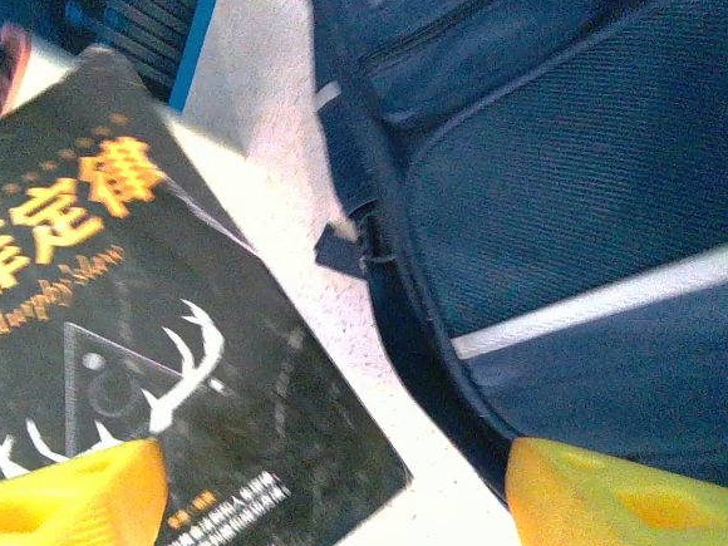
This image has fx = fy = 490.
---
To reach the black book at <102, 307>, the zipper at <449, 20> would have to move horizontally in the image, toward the left.
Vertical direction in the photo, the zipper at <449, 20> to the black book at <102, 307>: down.
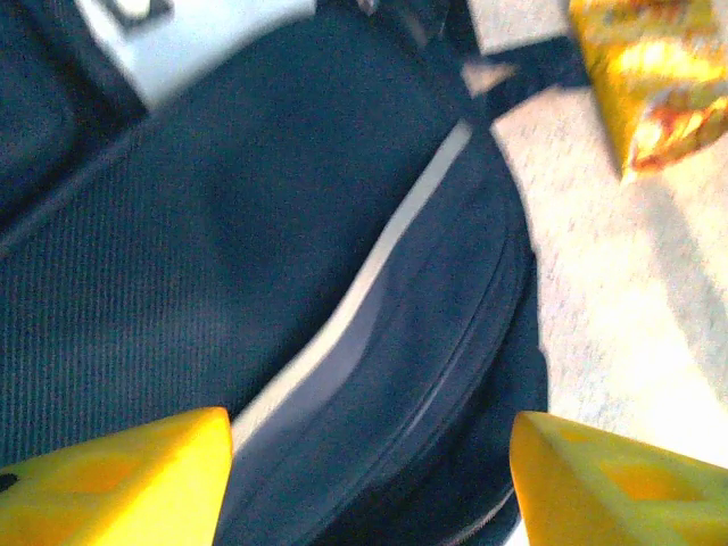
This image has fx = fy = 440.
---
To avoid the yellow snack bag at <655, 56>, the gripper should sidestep left.
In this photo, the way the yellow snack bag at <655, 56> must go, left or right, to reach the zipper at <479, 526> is left.
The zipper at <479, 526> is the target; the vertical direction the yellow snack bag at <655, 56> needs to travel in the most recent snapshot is down.
